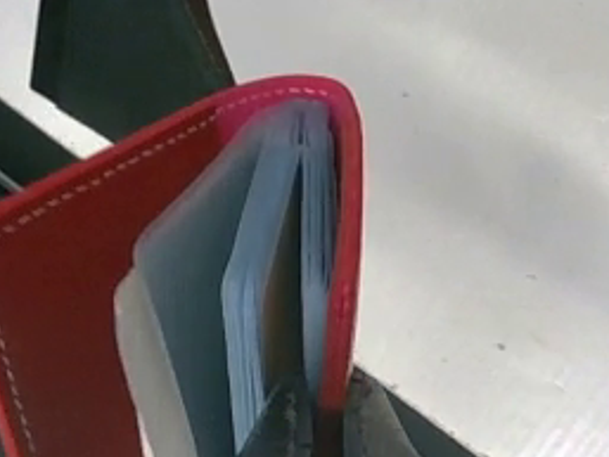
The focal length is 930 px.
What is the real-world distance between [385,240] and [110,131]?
0.157 metres

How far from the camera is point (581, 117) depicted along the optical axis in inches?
13.00

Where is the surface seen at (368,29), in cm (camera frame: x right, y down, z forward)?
(2.5, -7.8, 36.3)

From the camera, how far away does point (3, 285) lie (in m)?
0.142

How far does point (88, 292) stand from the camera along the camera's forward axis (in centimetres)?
15.7

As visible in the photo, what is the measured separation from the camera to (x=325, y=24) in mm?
370

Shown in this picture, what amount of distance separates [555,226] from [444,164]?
48 millimetres

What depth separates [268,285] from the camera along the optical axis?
0.464ft

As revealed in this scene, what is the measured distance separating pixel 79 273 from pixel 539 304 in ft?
0.742

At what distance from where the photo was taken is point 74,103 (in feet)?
0.768

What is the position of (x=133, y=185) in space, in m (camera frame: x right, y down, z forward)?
(-0.029, -0.007, 0.156)

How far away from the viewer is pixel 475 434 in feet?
1.160

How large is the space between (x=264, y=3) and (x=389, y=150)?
81 mm

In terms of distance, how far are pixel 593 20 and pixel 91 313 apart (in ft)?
0.775

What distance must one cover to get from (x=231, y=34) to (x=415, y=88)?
0.275 feet

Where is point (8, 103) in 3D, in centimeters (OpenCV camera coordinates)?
(-13.9, -5.9, 43.8)

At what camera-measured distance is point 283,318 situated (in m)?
0.145

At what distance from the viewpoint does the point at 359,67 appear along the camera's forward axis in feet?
1.198
